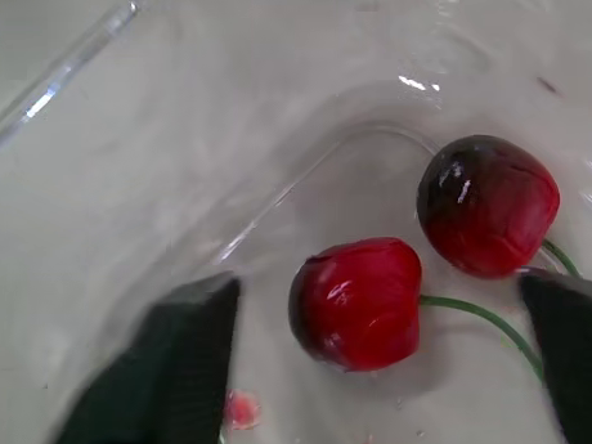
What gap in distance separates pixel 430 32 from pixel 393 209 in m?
0.05

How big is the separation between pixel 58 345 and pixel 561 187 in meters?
0.14

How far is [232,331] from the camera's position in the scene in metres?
0.11

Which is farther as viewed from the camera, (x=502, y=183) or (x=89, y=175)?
(x=89, y=175)

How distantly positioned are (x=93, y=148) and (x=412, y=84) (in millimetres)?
92

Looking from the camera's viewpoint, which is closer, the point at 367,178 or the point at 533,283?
the point at 533,283

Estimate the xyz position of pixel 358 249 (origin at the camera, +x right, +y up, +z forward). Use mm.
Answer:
(13, -6, 104)

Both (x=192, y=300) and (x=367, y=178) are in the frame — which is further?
(x=367, y=178)

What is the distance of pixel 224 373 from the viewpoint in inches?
3.97

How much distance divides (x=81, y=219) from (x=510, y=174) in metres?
0.11

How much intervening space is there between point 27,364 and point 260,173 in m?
0.08

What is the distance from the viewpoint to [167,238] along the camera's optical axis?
0.462ft

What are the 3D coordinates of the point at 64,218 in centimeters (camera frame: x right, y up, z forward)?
(-6.5, 0.1, 14.8)

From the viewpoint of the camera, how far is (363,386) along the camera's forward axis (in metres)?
0.12

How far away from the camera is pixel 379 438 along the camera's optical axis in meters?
0.12

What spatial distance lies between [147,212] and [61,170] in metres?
0.03

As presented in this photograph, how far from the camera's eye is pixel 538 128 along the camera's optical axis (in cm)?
12.5

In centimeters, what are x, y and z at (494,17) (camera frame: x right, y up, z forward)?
(5.4, 5.5, 13.4)

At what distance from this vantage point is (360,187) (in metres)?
0.13

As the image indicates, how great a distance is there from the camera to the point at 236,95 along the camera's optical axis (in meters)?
0.14

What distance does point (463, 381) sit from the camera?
117mm
